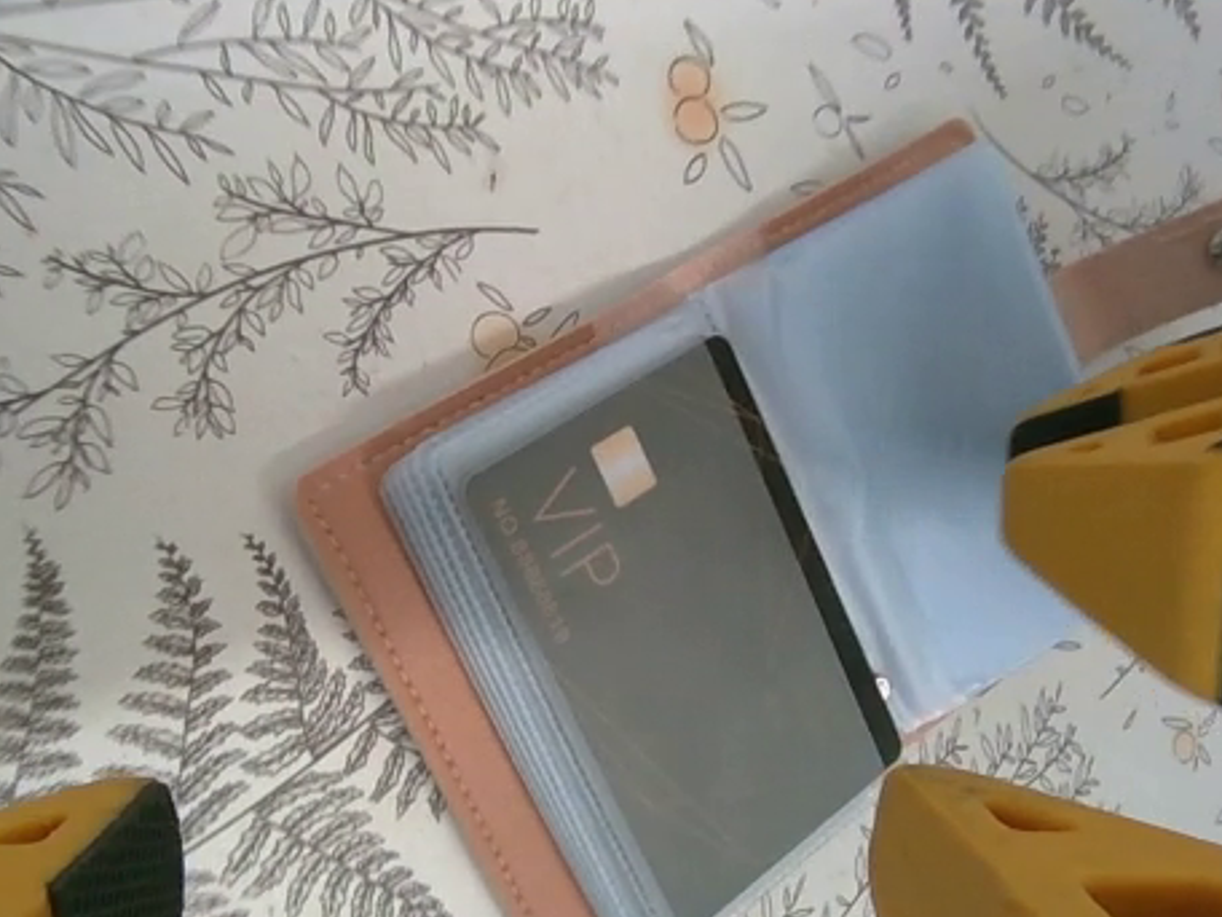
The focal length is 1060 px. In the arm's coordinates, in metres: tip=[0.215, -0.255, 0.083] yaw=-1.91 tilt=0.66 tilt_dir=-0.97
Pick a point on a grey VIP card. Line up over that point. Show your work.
Grey VIP card: at (647, 532)
Going straight down, the gripper lands at: (318, 696)
Gap right in the picture ≈ 0.053 m
Gap up in the picture ≈ 0.024 m
Picture right, in the arm's axes = (cos(yaw), sin(yaw)) = (cos(-1.91), sin(-1.91)) = (-0.333, -0.943)
Picture up, in the arm's axes = (-sin(yaw), cos(yaw)) = (0.943, -0.333)
Move = gap right * picture right + gap up * picture up = 0.053 * (-0.333, -0.943) + 0.024 * (0.943, -0.333) = (0.005, -0.058) m
New position = tip + move = (0.215, -0.255) + (0.005, -0.058) = (0.220, -0.313) m
Length of the move = sqrt(0.005^2 + (-0.058)^2) = 0.058 m
Lined up before moving (within 0.02 m)? 0.058 >= 0.02, so no
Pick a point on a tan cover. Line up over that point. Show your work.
Tan cover: at (1159, 277)
Going straight down, the gripper lands at: (318, 696)
Gap right in the picture ≈ 0.174 m
Gap up in the picture ≈ 0.074 m
Picture right, in the arm's axes = (cos(yaw), sin(yaw)) = (cos(-1.91), sin(-1.91)) = (-0.333, -0.943)
Picture up, in the arm's axes = (-sin(yaw), cos(yaw)) = (0.943, -0.333)
Move = gap right * picture right + gap up * picture up = 0.174 * (-0.333, -0.943) + 0.074 * (0.943, -0.333) = (0.012, -0.189) m
New position = tip + move = (0.215, -0.255) + (0.012, -0.189) = (0.227, -0.444) m
Length of the move = sqrt(0.012^2 + (-0.189)^2) = 0.189 m
Lined up before moving (within 0.02 m)? 0.189 >= 0.02, so no
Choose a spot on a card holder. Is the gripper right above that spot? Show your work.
Card holder: at (853, 325)
Going straight down, the gripper lands at: (318, 696)
Gap right in the picture ≈ 0.098 m
Gap up in the picture ≈ 0.061 m
Picture right, in the arm's axes = (cos(yaw), sin(yaw)) = (cos(-1.91), sin(-1.91)) = (-0.333, -0.943)
Picture up, in the arm's axes = (-sin(yaw), cos(yaw)) = (0.943, -0.333)
Move = gap right * picture right + gap up * picture up = 0.098 * (-0.333, -0.943) + 0.061 * (0.943, -0.333) = (0.025, -0.113) m
New position = tip + move = (0.215, -0.255) + (0.025, -0.113) = (0.240, -0.368) m
Length of the move = sqrt(0.025^2 + (-0.113)^2) = 0.116 m
Lined up (within 0.02 m)? 0.116 >= 0.02, so no
